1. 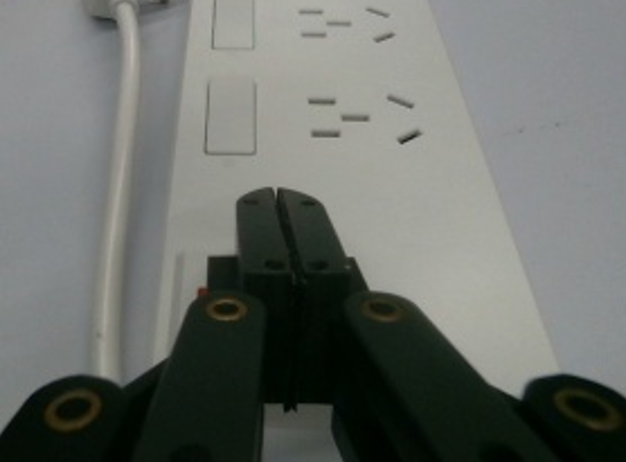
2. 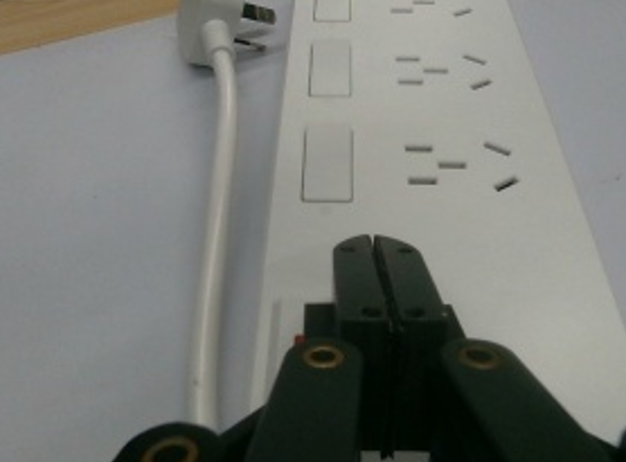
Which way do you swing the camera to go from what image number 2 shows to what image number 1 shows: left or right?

right

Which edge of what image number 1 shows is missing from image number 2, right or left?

right

